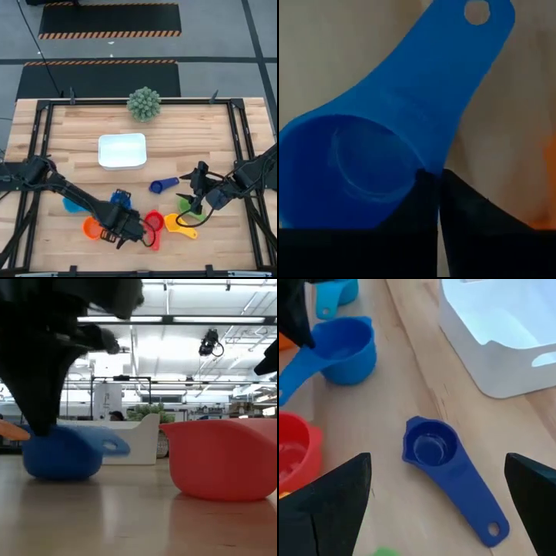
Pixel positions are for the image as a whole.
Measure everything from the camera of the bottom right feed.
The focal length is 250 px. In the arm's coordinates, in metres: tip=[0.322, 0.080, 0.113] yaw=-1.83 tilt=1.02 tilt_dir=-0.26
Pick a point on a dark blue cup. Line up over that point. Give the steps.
Dark blue cup: at (443, 460)
Spot straight below the gripper: (432, 534)
Gap right in the picture ≈ 0.012 m
Gap up in the picture ≈ 0.065 m
Picture right, in the arm's axes = (cos(yaw), sin(yaw)) = (cos(-1.83), sin(-1.83)) = (-0.256, -0.967)
Picture up, in the arm's axes = (-sin(yaw), cos(yaw)) = (0.967, -0.256)
Move = gap right · picture right + gap up · picture up = 0.012 · (-0.256, -0.967) + 0.065 · (0.967, -0.256) = (0.060, -0.028) m
Target = tip + move = (0.322, 0.080) + (0.060, -0.028) = (0.382, 0.052) m
Distance to move = √(0.060² + (-0.028)²) = 0.066 m
Already lined up (within 0.02 m)? 0.066 ≥ 0.02, so no
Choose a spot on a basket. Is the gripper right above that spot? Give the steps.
Basket: at (521, 340)
Spot straight below the gripper: (432, 534)
Gap right in the picture ≈ 0.142 m
Gap up in the picture ≈ 0.271 m
Picture right, in the arm's axes = (cos(yaw), sin(yaw)) = (cos(-1.83), sin(-1.83)) = (-0.256, -0.967)
Picture up, in the arm's axes = (-sin(yaw), cos(yaw)) = (0.967, -0.256)
Move = gap right · picture right + gap up · picture up = 0.142 · (-0.256, -0.967) + 0.271 · (0.967, -0.256) = (0.226, -0.207) m
Target = tip + move = (0.322, 0.080) + (0.226, -0.207) = (0.548, -0.127) m
Distance to move = √(0.226² + (-0.207)²) = 0.306 m
Lined up (within 0.02 m)? 0.306 ≥ 0.02, so no
